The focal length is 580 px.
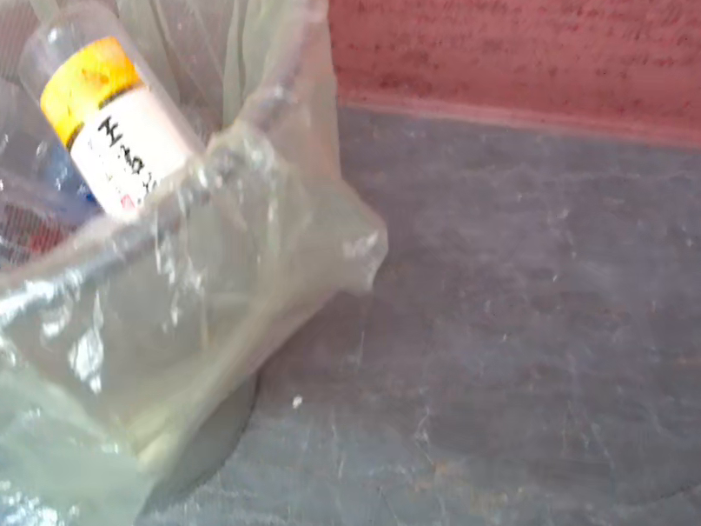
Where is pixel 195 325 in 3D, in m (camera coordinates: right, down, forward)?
(-0.043, 0.017, 0.160)

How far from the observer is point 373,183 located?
20.89 inches

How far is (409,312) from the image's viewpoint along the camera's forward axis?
18.42 inches

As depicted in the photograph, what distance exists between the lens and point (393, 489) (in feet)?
1.310

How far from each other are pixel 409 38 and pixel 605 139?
0.577 feet

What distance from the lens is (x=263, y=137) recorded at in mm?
159

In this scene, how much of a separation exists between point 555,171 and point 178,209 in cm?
45.7

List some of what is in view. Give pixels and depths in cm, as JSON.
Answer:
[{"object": "yellow-and-white-labelled bottle", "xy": [113, 133], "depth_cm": 24.5}, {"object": "translucent liner bag", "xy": [16, 449], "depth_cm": 15.4}]

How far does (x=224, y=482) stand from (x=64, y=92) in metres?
0.255

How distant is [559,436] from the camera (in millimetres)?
432

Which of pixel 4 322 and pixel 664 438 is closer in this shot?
pixel 4 322

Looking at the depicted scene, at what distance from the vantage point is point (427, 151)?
555mm

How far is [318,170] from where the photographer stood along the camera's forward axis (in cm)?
17.9

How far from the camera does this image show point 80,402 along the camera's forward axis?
138 millimetres

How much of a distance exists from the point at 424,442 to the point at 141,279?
309 millimetres

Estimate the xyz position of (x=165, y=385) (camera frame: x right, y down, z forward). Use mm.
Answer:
(-52, 33, 160)

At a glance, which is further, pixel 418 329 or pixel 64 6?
pixel 418 329
